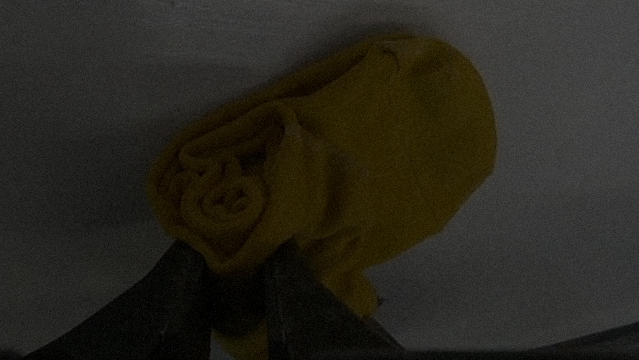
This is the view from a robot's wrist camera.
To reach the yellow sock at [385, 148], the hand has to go right.
